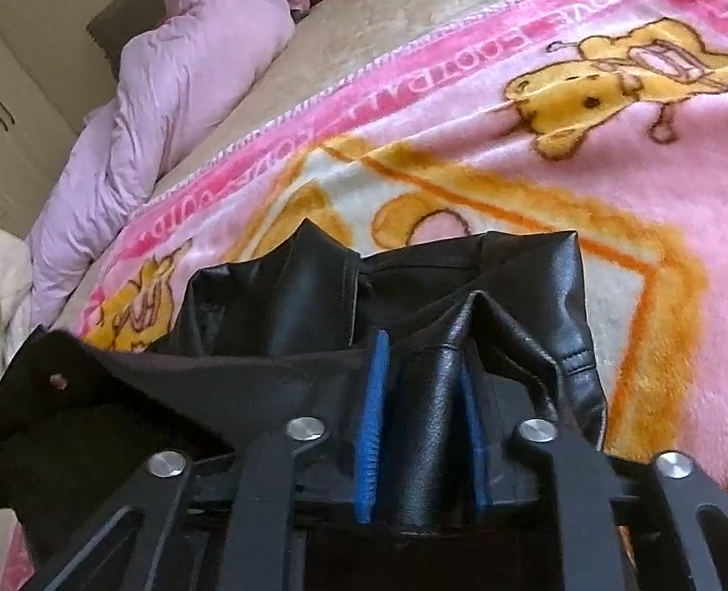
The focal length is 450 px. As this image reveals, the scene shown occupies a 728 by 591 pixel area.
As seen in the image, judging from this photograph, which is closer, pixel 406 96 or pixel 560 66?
pixel 560 66

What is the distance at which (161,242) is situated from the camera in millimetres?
587

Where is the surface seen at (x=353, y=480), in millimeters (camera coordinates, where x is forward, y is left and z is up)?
(77, 3, -33)

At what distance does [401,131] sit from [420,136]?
2.09 inches

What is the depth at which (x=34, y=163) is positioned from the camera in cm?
208.2

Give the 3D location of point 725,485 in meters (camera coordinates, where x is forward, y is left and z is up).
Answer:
(0.119, -0.131, -0.079)

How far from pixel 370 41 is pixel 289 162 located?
394mm

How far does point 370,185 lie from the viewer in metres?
0.373

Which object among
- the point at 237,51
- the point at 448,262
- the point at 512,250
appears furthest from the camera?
the point at 237,51

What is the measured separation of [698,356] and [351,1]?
1262 millimetres

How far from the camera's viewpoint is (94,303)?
60.7 cm

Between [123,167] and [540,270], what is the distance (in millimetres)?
875

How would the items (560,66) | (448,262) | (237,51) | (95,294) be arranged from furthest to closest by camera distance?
(237,51), (95,294), (560,66), (448,262)

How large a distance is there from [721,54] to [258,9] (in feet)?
3.415

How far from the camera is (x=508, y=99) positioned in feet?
1.139

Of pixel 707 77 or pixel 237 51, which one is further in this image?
pixel 237 51

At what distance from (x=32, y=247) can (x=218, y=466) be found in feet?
3.366

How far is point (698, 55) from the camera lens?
25.3 cm

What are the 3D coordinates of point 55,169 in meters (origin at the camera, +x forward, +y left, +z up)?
(2.235, 1.935, 0.678)

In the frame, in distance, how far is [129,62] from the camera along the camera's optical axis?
832 millimetres

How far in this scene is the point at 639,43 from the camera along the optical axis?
29.7 cm

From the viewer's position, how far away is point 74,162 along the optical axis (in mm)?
853

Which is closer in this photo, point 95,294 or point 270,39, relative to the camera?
point 95,294
